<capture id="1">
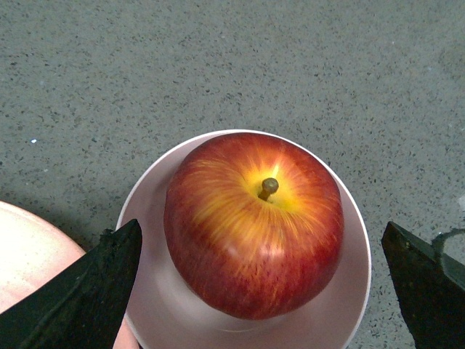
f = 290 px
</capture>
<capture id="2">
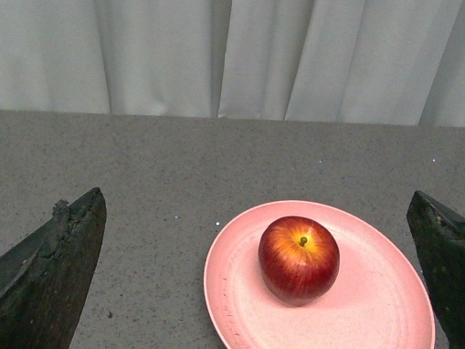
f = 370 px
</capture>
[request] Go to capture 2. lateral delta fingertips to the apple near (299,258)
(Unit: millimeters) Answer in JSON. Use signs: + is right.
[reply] {"right_mm": 63}
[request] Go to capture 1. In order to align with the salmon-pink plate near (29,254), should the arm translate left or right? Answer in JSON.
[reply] {"estimate": "left"}
